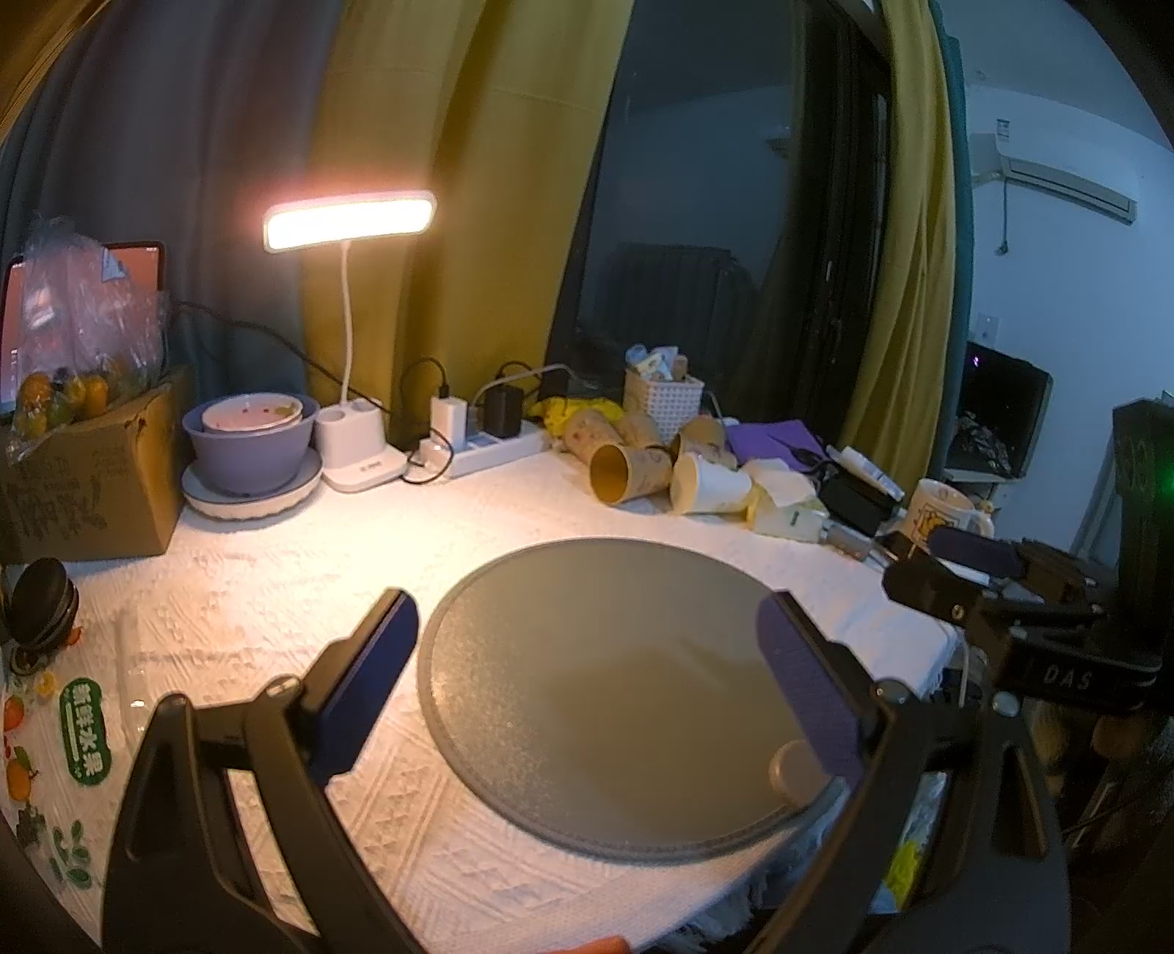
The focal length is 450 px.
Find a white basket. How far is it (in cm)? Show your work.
Pixel: (670, 402)
Opposite edges: (623, 403), (699, 413)
Size in pixels = sqrt((699 - 623)^2 + (413 - 403)^2) = 77 px
True size: about 12.1 cm
Distance from the camera = focal length * true size / size in pixels = 450 * 12.1 / 77 = 70.7 cm
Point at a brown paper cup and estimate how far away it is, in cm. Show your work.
Pixel: (621, 472)
Opposite edges: (590, 475), (671, 475)
Size in pixels = 671 - 590 = 81 px
True size: about 9.9 cm
Distance from the camera = focal length * true size / size in pixels = 450 * 9.9 / 81 = 55.0 cm
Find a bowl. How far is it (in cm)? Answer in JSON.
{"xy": [246, 461], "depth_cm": 34.9}
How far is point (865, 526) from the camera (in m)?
0.518
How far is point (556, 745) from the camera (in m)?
0.227
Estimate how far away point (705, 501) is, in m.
0.499
